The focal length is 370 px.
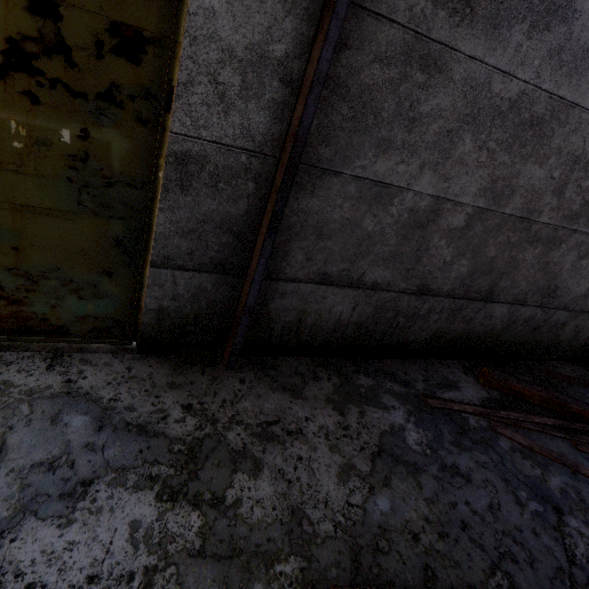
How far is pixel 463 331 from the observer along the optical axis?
603 cm

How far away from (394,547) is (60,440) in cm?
300

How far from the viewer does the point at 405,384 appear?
17.6 feet

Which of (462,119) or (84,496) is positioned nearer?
(84,496)

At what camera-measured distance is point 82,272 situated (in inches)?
143

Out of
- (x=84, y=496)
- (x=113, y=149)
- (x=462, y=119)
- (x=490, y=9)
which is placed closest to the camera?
(x=84, y=496)

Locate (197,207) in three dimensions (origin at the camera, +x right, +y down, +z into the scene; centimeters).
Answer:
(-95, -85, 343)

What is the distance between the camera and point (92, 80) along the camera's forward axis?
109 inches

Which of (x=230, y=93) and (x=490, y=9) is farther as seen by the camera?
(x=490, y=9)

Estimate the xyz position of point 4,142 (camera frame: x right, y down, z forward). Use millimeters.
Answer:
(-2397, -1257, 2781)

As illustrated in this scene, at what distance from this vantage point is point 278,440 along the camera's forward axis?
3.84 m

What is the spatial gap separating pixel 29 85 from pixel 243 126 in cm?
170

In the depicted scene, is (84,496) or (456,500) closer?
(84,496)

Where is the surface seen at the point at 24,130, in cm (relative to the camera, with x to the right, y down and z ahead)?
(-223, -135, 279)

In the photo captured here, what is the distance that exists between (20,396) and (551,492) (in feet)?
18.9

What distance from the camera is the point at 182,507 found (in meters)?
2.99

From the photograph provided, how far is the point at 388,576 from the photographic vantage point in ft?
10.2

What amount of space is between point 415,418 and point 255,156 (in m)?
3.73

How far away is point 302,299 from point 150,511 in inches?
103

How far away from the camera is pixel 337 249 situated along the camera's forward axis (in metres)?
4.29

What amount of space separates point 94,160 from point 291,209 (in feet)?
6.26

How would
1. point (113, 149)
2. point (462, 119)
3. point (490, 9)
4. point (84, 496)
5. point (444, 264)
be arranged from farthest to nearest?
point (444, 264), point (462, 119), point (490, 9), point (113, 149), point (84, 496)

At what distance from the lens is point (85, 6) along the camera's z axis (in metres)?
2.49
